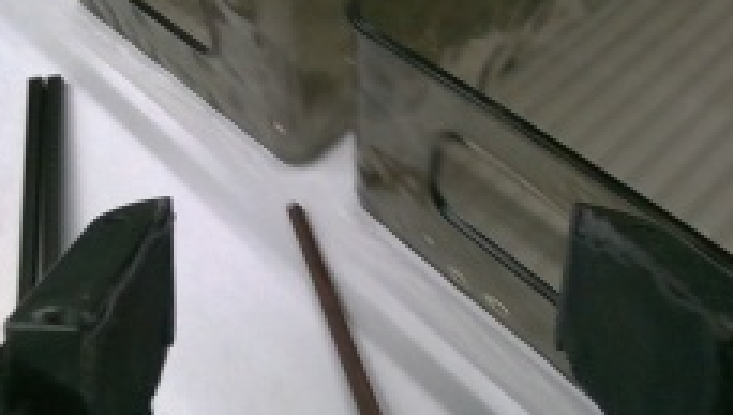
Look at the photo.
Looking at this photo, would you say point 348,352 is nearer to the camera than point 249,110? Answer in JSON.
Answer:
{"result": true}
How far off is the thin brown chopstick at 348,349 from whoever took this picture in centimetres? Answer in JSON.
Answer:
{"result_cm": 20.0}
In terms of distance from the camera, by what margin does point 522,59 exceed point 628,352 in centimetres? Answer in JSON.
Answer:
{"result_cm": 17.6}
what depth is point 580,143 at
[centimetres] Answer in JSON.
Answer:
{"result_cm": 24.4}
What's the length of the vector from point 522,59 to the thin brown chopstick at 348,349 in centimetres? Answer in JSON.
Answer:
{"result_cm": 13.0}
how far away is point 400,246 from the camera in this shot
[centimetres] Answer in JSON.
Answer:
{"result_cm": 22.2}
